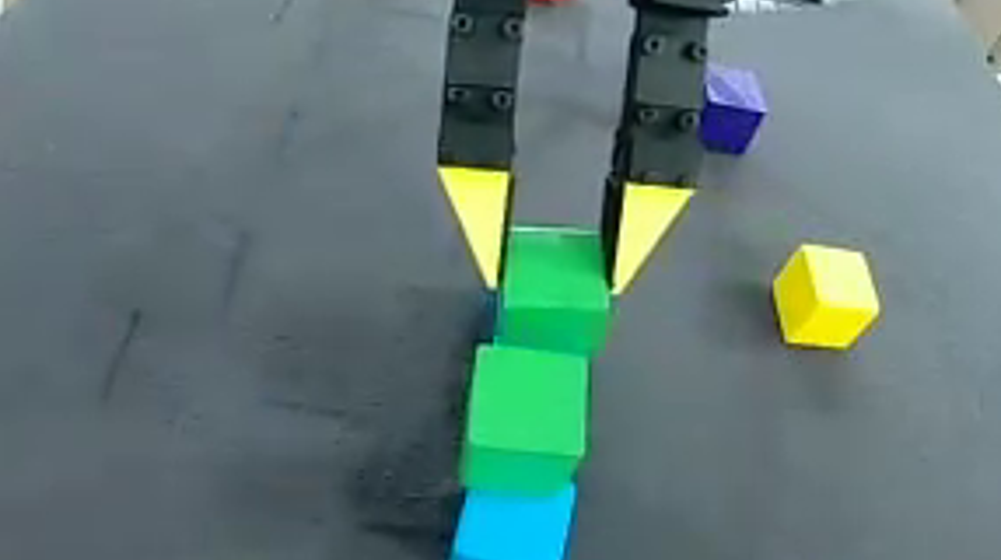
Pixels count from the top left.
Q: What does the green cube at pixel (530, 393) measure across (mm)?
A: About 31 mm
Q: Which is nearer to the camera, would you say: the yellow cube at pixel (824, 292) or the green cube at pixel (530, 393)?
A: The green cube
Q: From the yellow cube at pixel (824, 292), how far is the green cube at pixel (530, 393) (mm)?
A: About 143 mm
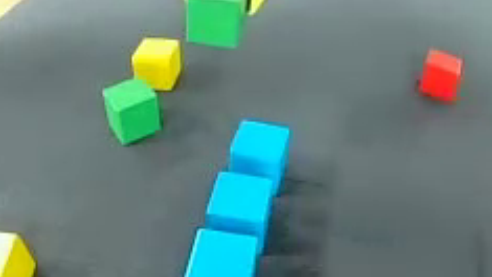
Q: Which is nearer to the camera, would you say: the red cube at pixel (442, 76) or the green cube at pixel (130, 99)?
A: The green cube
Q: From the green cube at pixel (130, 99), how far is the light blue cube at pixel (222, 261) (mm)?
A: About 140 mm
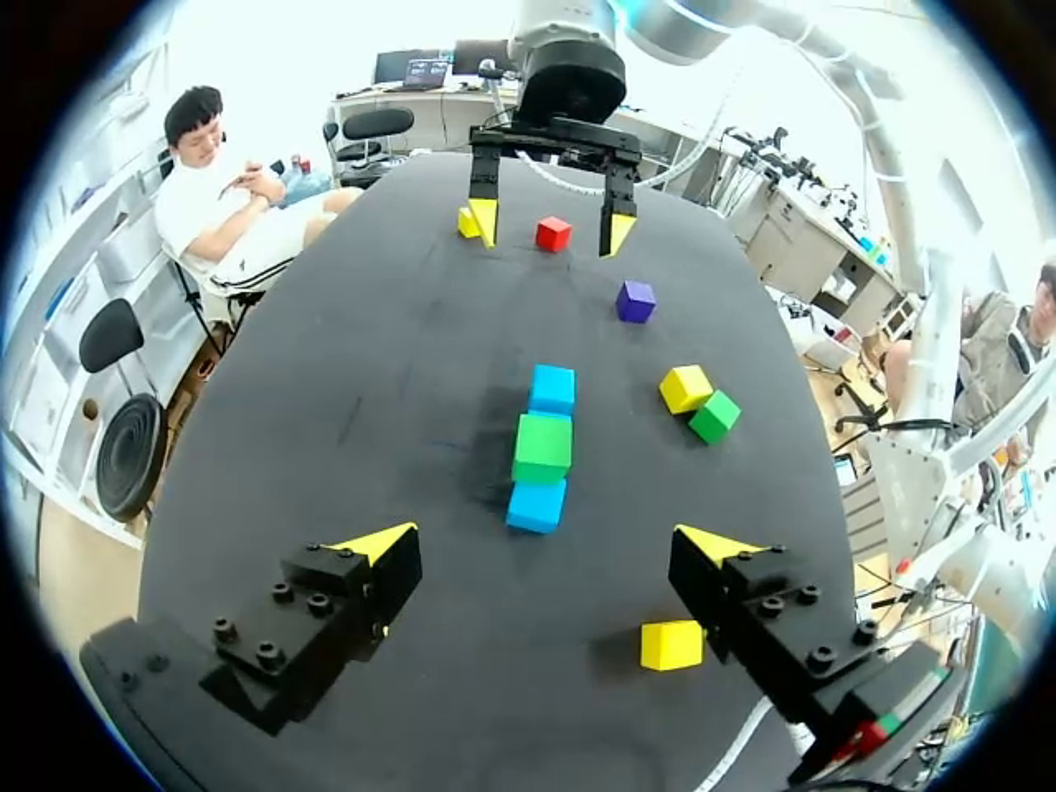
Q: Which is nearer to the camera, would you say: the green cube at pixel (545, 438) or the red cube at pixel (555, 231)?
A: The green cube
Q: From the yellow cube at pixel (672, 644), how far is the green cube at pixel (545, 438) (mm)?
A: About 150 mm
